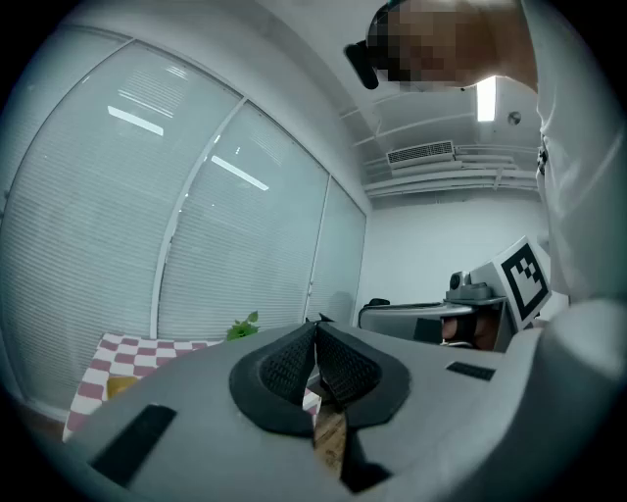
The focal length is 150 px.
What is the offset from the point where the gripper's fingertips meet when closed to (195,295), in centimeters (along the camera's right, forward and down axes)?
(-64.5, 53.9, 19.0)

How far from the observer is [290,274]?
1.160 metres

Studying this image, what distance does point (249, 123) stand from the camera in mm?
818

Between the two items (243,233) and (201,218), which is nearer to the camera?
(201,218)

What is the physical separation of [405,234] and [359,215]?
2.567 ft

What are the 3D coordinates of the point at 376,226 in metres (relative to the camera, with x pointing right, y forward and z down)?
(1.040, 2.340, -0.390)

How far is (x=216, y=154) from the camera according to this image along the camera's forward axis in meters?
0.691

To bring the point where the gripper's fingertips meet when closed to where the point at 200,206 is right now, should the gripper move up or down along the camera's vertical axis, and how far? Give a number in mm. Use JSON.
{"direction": "up", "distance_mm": 291}

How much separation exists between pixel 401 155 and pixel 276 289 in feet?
7.259

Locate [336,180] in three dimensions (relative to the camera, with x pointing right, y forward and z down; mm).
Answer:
(261, 1634, -818)

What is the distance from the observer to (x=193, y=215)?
0.641 meters

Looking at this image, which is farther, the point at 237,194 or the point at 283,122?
the point at 283,122

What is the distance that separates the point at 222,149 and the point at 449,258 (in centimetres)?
267.1

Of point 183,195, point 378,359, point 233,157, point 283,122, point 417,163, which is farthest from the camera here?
point 417,163

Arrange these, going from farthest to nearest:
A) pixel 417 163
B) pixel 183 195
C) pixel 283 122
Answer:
1. pixel 417 163
2. pixel 283 122
3. pixel 183 195

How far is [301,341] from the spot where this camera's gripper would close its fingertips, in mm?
30

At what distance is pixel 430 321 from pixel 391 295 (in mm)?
2162

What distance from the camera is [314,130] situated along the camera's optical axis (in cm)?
133.0

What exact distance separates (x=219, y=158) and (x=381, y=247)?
2254mm

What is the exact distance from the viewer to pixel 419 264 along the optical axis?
1.821 metres

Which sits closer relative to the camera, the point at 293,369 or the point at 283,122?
the point at 293,369

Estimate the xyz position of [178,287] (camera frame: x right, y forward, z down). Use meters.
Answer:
(-0.691, 0.585, 0.191)

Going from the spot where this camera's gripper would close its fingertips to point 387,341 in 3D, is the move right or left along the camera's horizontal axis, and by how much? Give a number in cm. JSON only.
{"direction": "right", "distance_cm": 3.2}

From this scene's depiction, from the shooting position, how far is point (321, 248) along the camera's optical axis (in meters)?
1.449

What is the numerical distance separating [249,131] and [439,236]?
2528 mm

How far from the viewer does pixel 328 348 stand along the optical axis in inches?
3.39

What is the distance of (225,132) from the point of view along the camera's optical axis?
71.1 centimetres
